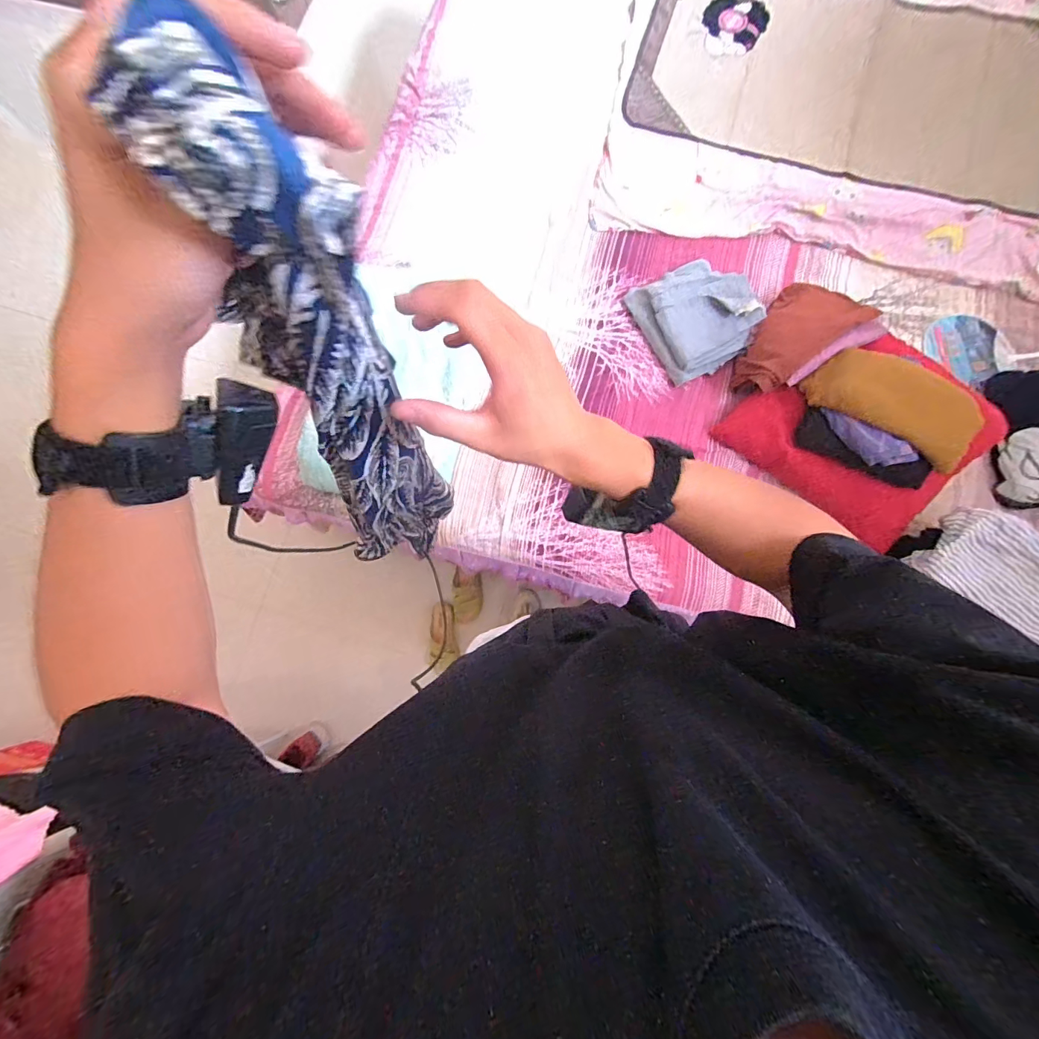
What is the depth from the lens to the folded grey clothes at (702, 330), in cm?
101.1
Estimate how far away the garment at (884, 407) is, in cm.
84.4
